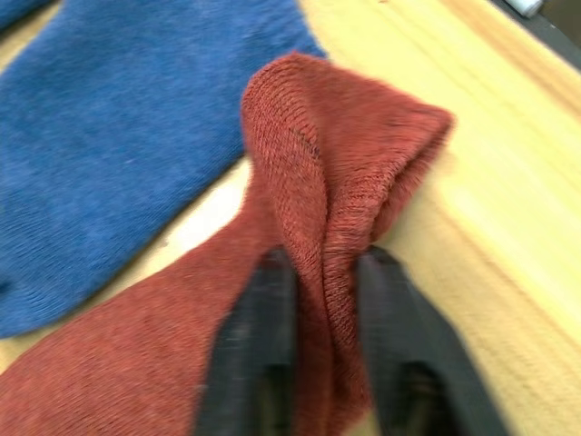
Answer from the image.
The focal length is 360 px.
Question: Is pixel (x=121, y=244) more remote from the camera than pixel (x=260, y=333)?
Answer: Yes

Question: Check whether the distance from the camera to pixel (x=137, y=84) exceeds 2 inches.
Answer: Yes

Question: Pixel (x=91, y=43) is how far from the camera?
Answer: Somewhere near 5.1 inches.

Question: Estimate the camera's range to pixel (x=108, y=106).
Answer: 5.0 inches from the camera.

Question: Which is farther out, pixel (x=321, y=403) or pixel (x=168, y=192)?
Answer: I'd go with pixel (x=168, y=192).

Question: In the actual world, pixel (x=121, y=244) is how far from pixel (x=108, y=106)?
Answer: Looks like 2.0 inches.

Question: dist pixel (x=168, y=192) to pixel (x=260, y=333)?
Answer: Roughly 2.7 inches in a straight line.

